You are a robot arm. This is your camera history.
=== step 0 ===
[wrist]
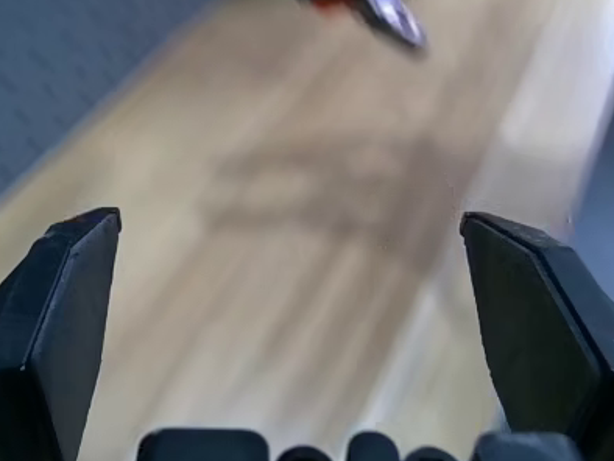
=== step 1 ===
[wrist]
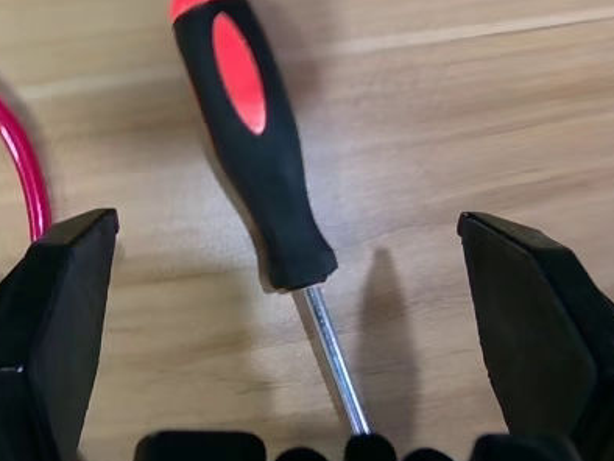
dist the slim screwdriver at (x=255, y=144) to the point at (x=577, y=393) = 9.4 centimeters
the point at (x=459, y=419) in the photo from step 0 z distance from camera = 28.8 centimeters
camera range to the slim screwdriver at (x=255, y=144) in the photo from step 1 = 15.4 centimeters
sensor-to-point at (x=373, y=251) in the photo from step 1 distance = 17.2 centimeters
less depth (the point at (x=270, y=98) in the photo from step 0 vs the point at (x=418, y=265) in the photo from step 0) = the point at (x=418, y=265) in the photo from step 0
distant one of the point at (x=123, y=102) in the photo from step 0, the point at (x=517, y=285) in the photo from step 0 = the point at (x=123, y=102) in the photo from step 0
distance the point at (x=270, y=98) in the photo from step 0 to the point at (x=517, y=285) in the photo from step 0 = 32.8 centimeters
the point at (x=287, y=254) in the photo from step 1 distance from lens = 15.8 centimeters
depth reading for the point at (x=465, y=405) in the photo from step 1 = 17.2 centimeters
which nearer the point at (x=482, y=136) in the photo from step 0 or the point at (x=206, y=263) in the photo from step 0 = the point at (x=206, y=263) in the photo from step 0
